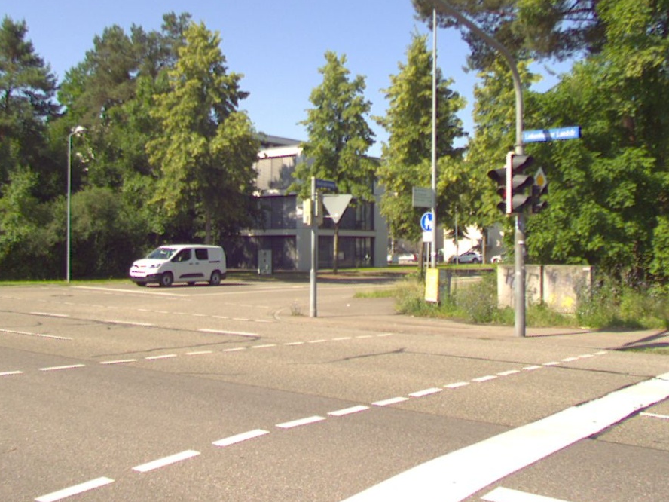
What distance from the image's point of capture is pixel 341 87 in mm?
46412

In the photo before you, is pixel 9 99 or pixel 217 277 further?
pixel 9 99

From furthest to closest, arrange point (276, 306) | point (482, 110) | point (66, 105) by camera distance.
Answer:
point (66, 105) > point (482, 110) > point (276, 306)

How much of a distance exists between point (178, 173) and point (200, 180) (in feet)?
4.51

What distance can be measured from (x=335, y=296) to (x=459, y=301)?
936 centimetres

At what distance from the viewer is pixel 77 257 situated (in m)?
40.3

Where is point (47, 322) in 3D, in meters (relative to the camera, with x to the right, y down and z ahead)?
(-6.16, 1.49, 15.71)

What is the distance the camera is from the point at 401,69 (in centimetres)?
3195

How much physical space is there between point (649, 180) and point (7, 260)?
29.8 metres

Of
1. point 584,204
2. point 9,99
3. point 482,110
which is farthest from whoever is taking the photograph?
point 9,99

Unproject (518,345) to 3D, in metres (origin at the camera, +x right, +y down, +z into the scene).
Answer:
(3.10, 1.56, 13.16)

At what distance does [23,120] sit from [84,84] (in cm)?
1093

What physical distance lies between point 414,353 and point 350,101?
3721 cm

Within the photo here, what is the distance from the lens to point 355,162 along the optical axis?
154ft

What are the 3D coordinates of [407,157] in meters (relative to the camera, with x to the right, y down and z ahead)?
(3.06, -3.89, 32.12)

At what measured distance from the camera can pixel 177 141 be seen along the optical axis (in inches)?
1427

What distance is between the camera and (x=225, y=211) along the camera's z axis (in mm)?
40580

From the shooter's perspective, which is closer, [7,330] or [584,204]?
[7,330]

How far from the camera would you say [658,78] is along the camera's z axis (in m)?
21.2

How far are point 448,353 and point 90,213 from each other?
30.9 m

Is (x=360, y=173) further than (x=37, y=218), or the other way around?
(x=360, y=173)

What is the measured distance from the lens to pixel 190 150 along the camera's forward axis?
3575cm

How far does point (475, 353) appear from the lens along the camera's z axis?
38.7 ft
